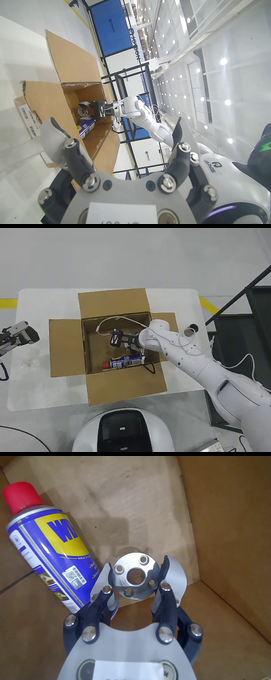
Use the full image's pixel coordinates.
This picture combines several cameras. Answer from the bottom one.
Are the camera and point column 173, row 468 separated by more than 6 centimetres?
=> yep
